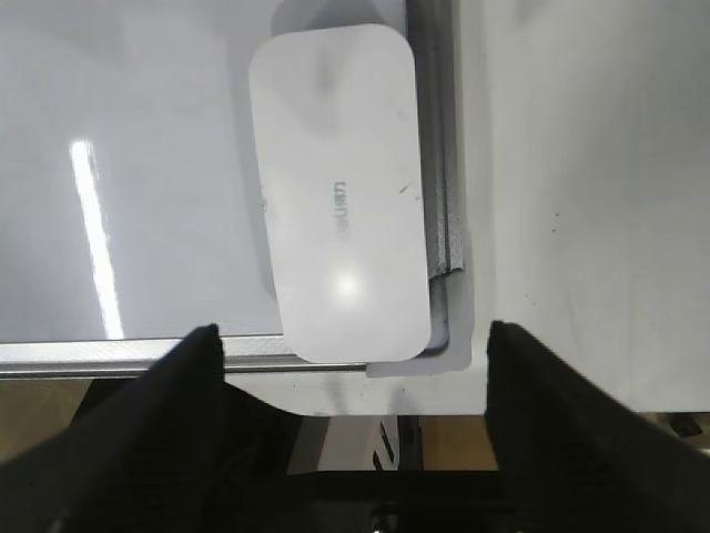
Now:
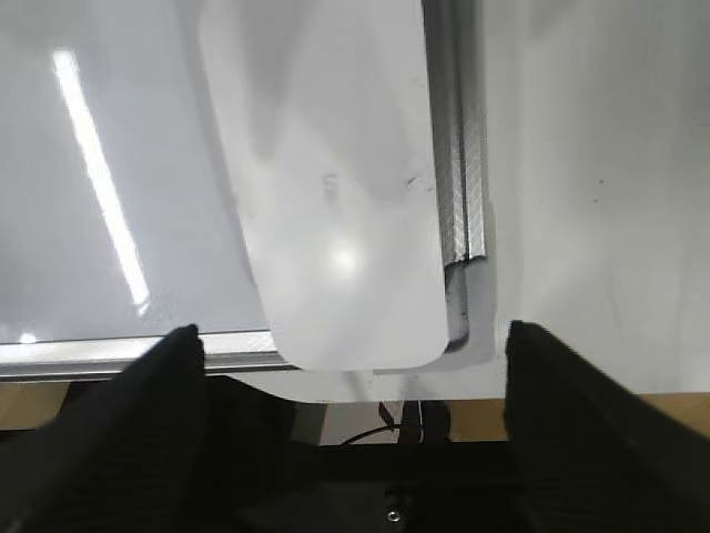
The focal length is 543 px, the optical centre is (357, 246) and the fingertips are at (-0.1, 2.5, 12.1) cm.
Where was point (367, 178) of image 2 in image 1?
[368, 186]
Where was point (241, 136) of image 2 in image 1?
[271, 146]
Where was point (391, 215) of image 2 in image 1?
[385, 221]
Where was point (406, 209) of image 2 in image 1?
[398, 214]
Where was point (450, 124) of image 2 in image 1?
[435, 163]
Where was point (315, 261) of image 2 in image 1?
[323, 260]
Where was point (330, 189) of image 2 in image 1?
[338, 194]
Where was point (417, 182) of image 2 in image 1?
[408, 191]
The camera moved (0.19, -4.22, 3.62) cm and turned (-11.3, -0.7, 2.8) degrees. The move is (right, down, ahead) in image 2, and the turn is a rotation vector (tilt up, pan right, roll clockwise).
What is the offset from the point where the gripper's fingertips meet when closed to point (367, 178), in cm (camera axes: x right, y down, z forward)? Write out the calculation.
In image 1: (368, 186)
Lens distortion: small
Corrected for the turn = (368, 186) rotated by (11.3, 0.7, -2.8) degrees = (370, 73)
Parallax in y = 73 - 178 = -105 px
Pixels from centre = 73 - 246 = -173 px
Depth = (focal length * move down - pixels from centre * move ahead) / parallax = (543 * (-4.22) - (-173) * 3.62) / (-105) = (-2291.46 - (-626.26)) / (-105) = -1665.2 / (-105) = 15.9 cm
Right of the camera = (x - centre x) * depth / focal length = (367 - 357) * 15.9 / 543 = 0.3 cm
Down from the camera = (y - centre y) * depth / focal length = (178 - 246) * 15.9 / 543 = -2.0 cm
Offset = (right, down, depth) - fingertips = (0.3, -2.0, 15.9) - (-0.1, 2.5, 12.1) = (0.4, -4.5, 3.8) cm
Would the fingertips close on that exact spot? no
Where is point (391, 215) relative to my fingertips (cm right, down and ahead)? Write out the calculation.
In image 1: (385, 221)
Lens distortion: small
Corrected for the turn = (385, 221) rotated by (11.3, 0.7, -2.8) degrees = (389, 110)
Parallax in y = 110 - 215 = -105 px
Pixels from centre = 110 - 246 = -136 px
Depth = (focal length * move down - pixels from centre * move ahead) / parallax = (543 * (-4.22) - (-136) * 3.62) / (-105) = (-2291.46 - (-492.32)) / (-105) = -1799.14 / (-105) = 17.1 cm
Right of the camera = (x - centre x) * depth / focal length = (391 - 357) * 17.1 / 543 = 1.1 cm
Down from the camera = (y - centre y) * depth / focal length = (215 - 246) * 17.1 / 543 = -1.0 cm
Offset = (right, down, depth) - fingertips = (1.1, -1.0, 17.1) - (-0.1, 2.5, 12.1) = (1.2, -3.5, 5.0) cm
Would the fingertips close on that exact spot? no
